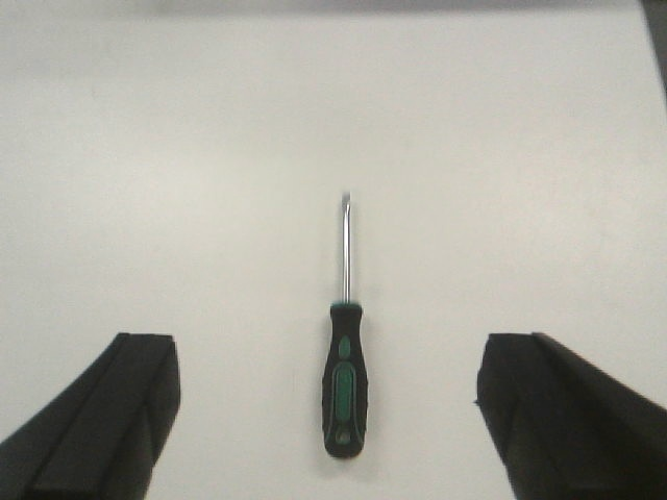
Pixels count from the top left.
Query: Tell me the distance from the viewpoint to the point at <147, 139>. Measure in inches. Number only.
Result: 20.2
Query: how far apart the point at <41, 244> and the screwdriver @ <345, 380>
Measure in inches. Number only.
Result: 12.2
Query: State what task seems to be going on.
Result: Possibly reaching to pick up a screwdriver
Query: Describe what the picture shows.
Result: A screwdriver with a black and green handle lies on a white surface, with two dark gripper fingers at the lower corners.
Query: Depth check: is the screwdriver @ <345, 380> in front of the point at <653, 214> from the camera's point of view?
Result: Yes
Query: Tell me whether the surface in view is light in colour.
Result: Yes, the surface is white or off-white.
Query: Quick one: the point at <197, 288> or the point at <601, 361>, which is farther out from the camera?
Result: point at <197, 288>
